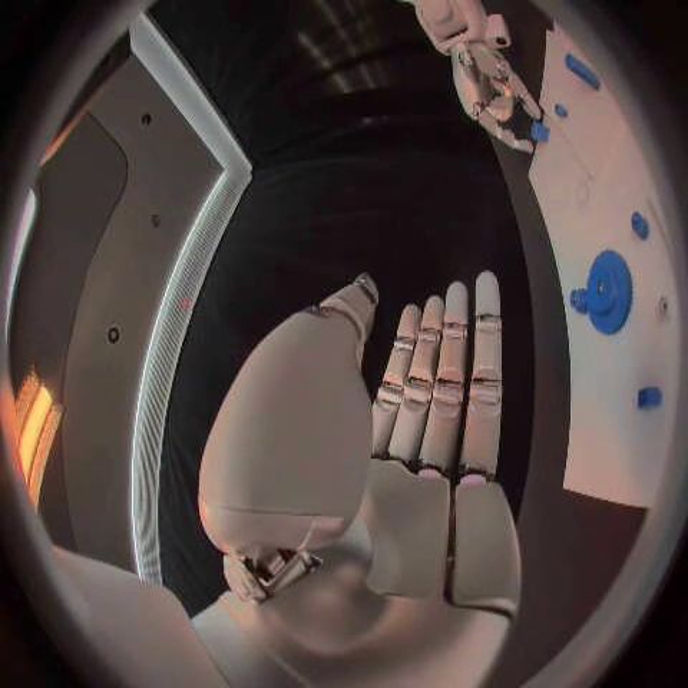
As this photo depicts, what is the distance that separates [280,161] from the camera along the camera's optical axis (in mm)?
1265

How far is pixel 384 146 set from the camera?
85.7 cm

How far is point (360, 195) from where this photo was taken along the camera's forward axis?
0.83m

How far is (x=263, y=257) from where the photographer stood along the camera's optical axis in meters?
0.99

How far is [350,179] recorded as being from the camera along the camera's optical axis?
0.88 m

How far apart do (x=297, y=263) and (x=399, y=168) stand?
2.055 ft

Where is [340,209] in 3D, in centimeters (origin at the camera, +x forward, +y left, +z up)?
(85.0, 3.1, 51.5)

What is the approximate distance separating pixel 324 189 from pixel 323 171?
167mm

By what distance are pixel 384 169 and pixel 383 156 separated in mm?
101

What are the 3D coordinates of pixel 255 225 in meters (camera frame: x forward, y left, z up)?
(1.107, 0.599, 0.623)

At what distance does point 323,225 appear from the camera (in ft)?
2.84

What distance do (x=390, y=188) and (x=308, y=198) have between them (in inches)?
18.40

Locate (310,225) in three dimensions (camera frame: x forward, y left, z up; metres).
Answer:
(0.903, 0.185, 0.478)

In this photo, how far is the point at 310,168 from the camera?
105.6 cm

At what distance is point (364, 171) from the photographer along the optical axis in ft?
2.83

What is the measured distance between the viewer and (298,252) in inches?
34.74
